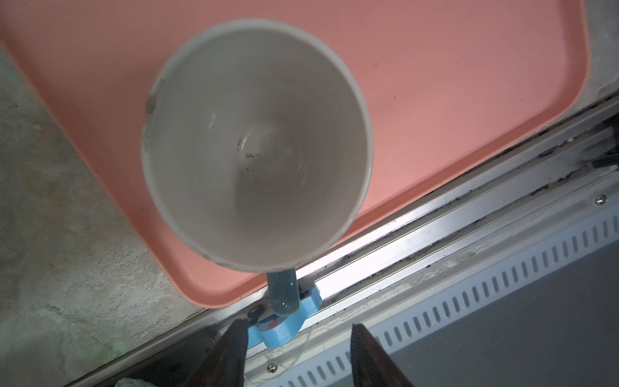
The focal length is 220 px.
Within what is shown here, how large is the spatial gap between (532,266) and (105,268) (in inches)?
15.61

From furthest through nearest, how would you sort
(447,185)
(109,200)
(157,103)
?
(447,185) → (109,200) → (157,103)

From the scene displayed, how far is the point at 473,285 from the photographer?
0.698 feet

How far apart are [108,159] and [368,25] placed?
21.8 cm

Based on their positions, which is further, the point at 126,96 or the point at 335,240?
the point at 126,96

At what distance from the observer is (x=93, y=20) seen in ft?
0.486

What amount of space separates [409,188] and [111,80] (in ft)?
0.803

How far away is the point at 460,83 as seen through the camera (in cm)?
17.7

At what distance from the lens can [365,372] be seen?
0.245 feet

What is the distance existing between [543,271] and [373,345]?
257 mm

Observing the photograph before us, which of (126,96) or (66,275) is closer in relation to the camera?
(126,96)

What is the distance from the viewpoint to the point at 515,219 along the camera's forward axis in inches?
8.06

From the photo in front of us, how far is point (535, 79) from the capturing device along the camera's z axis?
7.12 inches

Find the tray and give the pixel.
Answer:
(469,84)

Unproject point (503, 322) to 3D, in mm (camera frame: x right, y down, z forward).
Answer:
(210, 115, 223)

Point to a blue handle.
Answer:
(284, 294)

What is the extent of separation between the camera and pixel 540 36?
0.174 metres

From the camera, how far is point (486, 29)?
17.0 cm

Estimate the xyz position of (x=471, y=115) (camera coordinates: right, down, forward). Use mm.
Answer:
(145, -69, 183)
